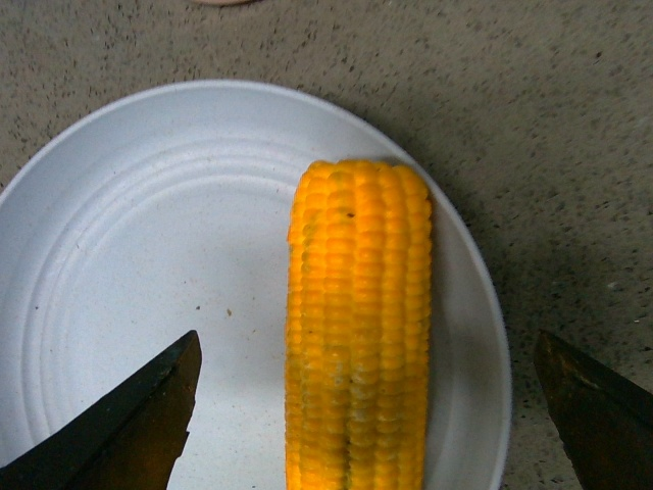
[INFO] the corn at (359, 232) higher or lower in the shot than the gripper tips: higher
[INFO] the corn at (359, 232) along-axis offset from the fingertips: 2.8 cm
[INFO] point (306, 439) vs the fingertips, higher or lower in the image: lower
